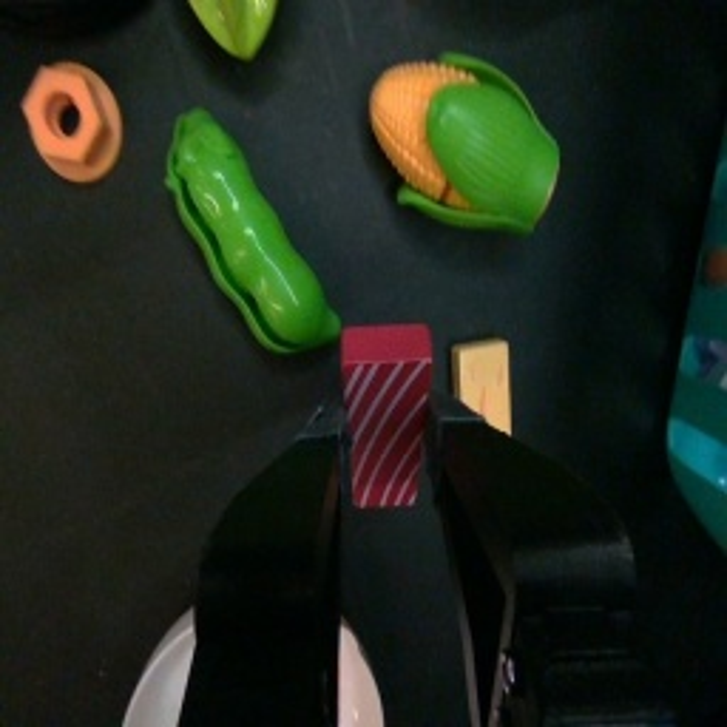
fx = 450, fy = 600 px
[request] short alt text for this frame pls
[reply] Gripper with striped red block among toy vegetables
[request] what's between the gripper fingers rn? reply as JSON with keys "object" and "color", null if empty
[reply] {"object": "rectangular block with diagonal white stripes", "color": "red"}
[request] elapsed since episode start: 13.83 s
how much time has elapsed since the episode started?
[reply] 13.83 s have elapsed since the episode started.
[request] Camera-to-pea pod at (x=254, y=237) range (centimetres)? Just the number.
[reply] 16.7
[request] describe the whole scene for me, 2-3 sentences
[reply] A black two-finger gripper is over a dark surface with a red, white-striped block between its fingers. Around it are a toy pea pod, a toy corn cob, an orange toy nut, a pale yellow block and part of a yellow-green object at the top edge. A white rounded item is partly hidden at the bottom, and a teal container is cut off on the right.
